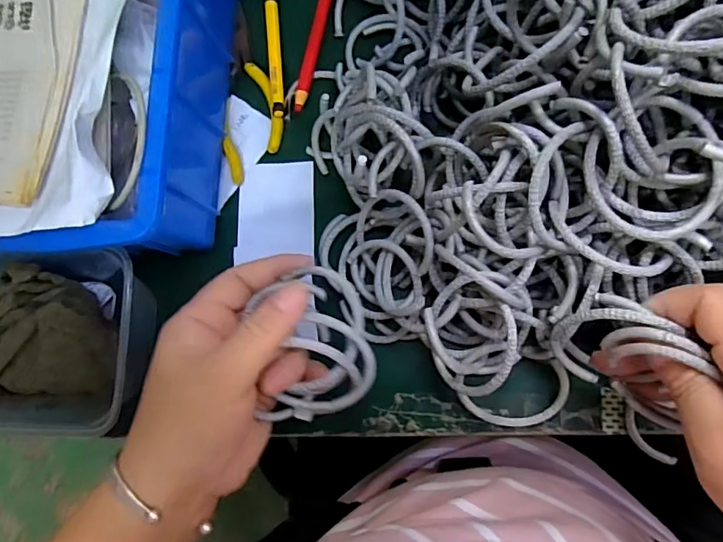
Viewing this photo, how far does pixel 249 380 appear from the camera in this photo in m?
0.216

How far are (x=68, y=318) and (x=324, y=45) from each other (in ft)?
0.802

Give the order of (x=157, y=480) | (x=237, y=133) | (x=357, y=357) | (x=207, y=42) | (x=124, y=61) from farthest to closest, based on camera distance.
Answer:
1. (x=237, y=133)
2. (x=207, y=42)
3. (x=124, y=61)
4. (x=357, y=357)
5. (x=157, y=480)

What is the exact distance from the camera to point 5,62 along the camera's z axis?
27.0 cm

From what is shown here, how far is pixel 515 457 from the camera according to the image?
0.359 metres

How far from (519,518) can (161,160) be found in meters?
0.268

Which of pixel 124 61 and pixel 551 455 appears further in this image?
pixel 551 455

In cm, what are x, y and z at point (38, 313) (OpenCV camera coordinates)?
(-18.4, 2.5, 28.0)

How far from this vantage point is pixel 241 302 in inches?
9.83

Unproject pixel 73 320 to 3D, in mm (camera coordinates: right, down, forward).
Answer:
(-165, 29, 281)

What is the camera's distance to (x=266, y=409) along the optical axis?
26.7cm

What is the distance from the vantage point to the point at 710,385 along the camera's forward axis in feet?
0.622

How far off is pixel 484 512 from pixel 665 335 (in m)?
0.133

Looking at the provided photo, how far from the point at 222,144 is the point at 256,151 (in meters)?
0.024

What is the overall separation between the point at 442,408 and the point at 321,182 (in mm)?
172

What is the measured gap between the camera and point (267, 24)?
34.8cm

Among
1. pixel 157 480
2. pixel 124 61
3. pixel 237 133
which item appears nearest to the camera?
pixel 157 480

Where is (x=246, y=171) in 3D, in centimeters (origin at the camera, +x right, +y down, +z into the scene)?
(-8.1, -7.0, 34.3)

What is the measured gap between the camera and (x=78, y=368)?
0.293 m

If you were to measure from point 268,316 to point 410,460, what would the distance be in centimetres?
21.9

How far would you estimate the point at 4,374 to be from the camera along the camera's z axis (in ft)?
0.980

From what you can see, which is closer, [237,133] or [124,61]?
[124,61]

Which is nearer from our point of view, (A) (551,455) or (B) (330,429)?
(B) (330,429)
